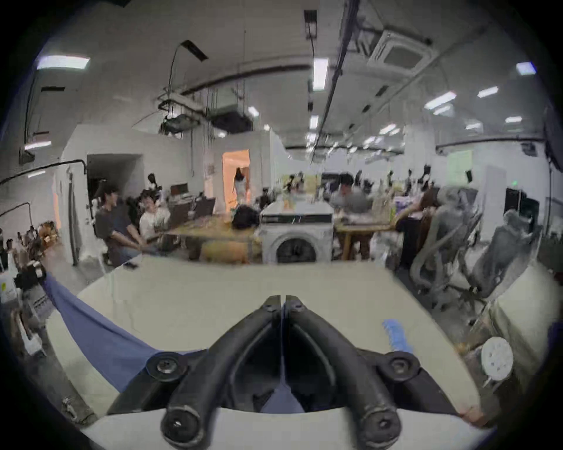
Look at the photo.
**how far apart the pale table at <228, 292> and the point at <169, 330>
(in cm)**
Roughly 40.1 cm

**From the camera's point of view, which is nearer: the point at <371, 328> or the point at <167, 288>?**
The point at <371, 328>

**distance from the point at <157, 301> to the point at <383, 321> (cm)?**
Roughly 115.2 cm

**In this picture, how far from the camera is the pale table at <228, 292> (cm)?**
Roughly 87.1 cm

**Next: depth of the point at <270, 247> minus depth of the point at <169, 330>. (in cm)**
Roughly 78.9 cm

